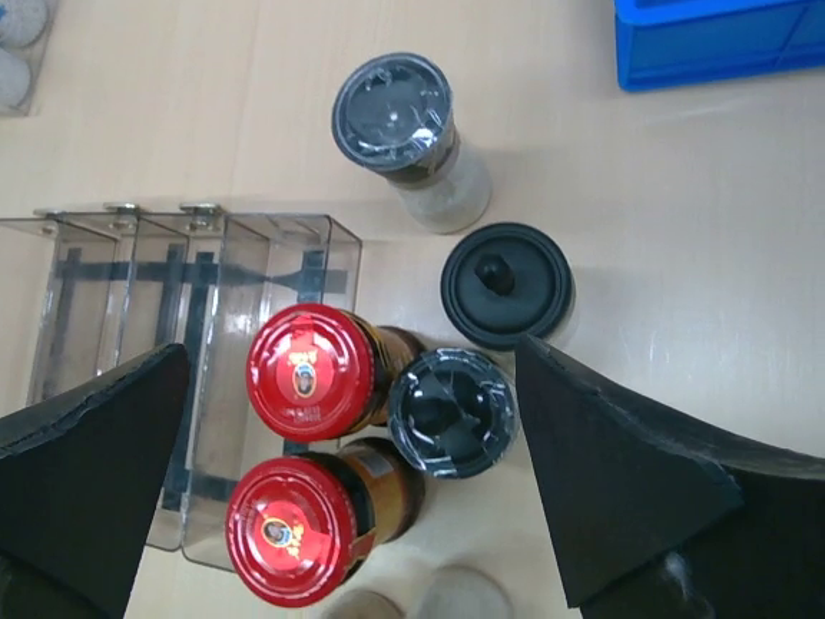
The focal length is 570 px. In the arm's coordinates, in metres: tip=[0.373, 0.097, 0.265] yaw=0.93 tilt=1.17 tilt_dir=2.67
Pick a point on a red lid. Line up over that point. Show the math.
Red lid: pixel (311, 354)
Spot straight below the gripper: (457, 385)
Error right in the picture ≈ -0.061 m
Error up in the picture ≈ 0.015 m
Picture right, in the arm's axes = (cos(yaw), sin(yaw)) = (cos(0.93), sin(0.93)) = (0.598, 0.802)
Picture up, in the arm's axes = (-sin(yaw), cos(yaw)) = (-0.802, 0.598)
Move = error right × picture right + error up × picture up = -0.061 × (0.598, 0.802) + 0.015 × (-0.802, 0.598) = (-0.049, -0.040) m
Target = tip + move = (0.373, 0.097) + (-0.049, -0.040) = (0.324, 0.057) m
Distance to move = √((-0.049)² + (-0.040)²) = 0.063 m
Lined up before the move (within 0.02 m)? 0.063 ≥ 0.02, so no
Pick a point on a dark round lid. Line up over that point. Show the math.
Dark round lid: pixel (507, 278)
Spot straight below the gripper: (457, 385)
Error right in the picture ≈ 0.028 m
Error up in the picture ≈ 0.047 m
Picture right, in the arm's axes = (cos(yaw), sin(yaw)) = (cos(0.93), sin(0.93)) = (0.598, 0.802)
Picture up, in the arm's axes = (-sin(yaw), cos(yaw)) = (-0.802, 0.598)
Move = error right × picture right + error up × picture up = 0.028 × (0.598, 0.802) + 0.047 × (-0.802, 0.598) = (-0.021, 0.051) m
Target = tip + move = (0.373, 0.097) + (-0.021, 0.051) = (0.352, 0.148) m
Distance to move = √((-0.021)² + 0.051²) = 0.055 m
Lined up before the move (within 0.02 m)? 0.055 ≥ 0.02, so no
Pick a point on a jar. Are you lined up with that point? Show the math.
Jar: pixel (393, 125)
Spot straight below the gripper: (457, 385)
Error right in the picture ≈ -0.019 m
Error up in the picture ≈ 0.124 m
Picture right, in the arm's axes = (cos(yaw), sin(yaw)) = (cos(0.93), sin(0.93)) = (0.598, 0.802)
Picture up, in the arm's axes = (-sin(yaw), cos(yaw)) = (-0.802, 0.598)
Move = error right × picture right + error up × picture up = -0.019 × (0.598, 0.802) + 0.124 × (-0.802, 0.598) = (-0.111, 0.059) m
Target = tip + move = (0.373, 0.097) + (-0.111, 0.059) = (0.262, 0.156) m
Distance to move = √((-0.111)² + 0.059²) = 0.126 m
Lined up (within 0.02 m)? 0.126 ≥ 0.02, so no
